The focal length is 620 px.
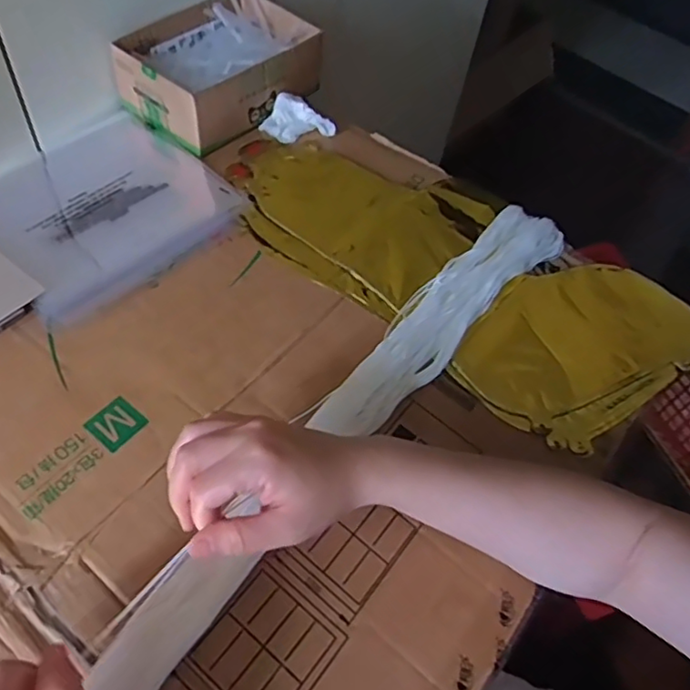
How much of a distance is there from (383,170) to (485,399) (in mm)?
274

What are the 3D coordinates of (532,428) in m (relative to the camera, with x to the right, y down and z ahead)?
(0.147, 0.065, 0.494)

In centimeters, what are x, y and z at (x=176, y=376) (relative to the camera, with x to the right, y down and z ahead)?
(-12.8, 2.4, 47.1)

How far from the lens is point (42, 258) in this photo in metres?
0.520

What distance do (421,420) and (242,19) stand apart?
0.495 meters

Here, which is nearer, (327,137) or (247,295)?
(247,295)

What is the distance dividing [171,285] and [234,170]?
0.164m

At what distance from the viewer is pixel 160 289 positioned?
20.47 inches

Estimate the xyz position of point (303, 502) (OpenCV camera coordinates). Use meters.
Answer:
(-0.022, 0.083, 0.333)

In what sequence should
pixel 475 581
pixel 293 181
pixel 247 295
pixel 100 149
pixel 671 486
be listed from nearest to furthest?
pixel 475 581
pixel 247 295
pixel 293 181
pixel 100 149
pixel 671 486

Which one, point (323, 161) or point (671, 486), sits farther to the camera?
point (671, 486)

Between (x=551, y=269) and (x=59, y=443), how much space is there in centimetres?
45.0

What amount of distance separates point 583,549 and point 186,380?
0.974 ft

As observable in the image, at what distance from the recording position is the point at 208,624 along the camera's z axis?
1.257 ft

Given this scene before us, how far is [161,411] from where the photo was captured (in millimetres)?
453

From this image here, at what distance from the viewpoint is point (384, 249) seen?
540mm

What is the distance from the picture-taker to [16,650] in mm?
360

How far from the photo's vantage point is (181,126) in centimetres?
60.1

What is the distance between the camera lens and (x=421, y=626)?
0.403 m

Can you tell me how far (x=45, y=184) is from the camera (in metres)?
0.637

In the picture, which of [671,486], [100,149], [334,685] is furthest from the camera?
[671,486]

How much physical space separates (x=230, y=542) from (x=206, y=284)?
0.870 ft
